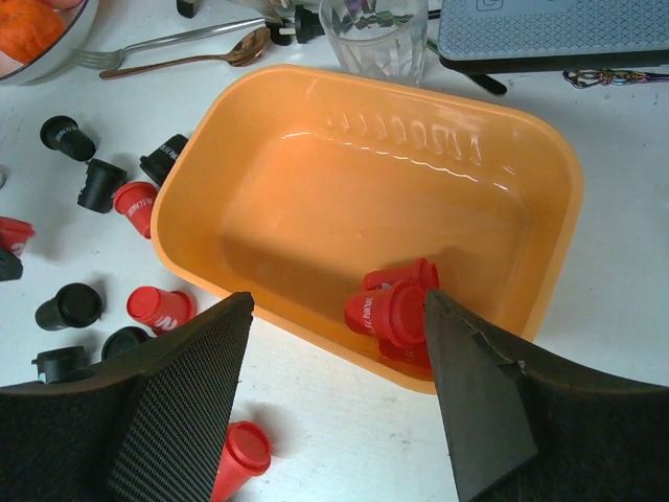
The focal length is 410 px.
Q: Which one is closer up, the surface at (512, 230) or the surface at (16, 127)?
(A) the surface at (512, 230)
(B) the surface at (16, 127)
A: A
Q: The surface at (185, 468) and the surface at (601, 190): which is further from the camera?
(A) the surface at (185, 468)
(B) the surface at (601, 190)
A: B
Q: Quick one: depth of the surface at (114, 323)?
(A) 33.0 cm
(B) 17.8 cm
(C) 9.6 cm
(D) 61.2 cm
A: A
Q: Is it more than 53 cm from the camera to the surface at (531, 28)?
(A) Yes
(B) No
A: B
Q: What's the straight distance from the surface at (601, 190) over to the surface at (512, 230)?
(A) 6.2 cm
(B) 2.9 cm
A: A
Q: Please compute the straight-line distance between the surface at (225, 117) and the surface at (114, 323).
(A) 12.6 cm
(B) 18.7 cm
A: B
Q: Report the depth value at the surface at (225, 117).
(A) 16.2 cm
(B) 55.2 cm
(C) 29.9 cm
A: C
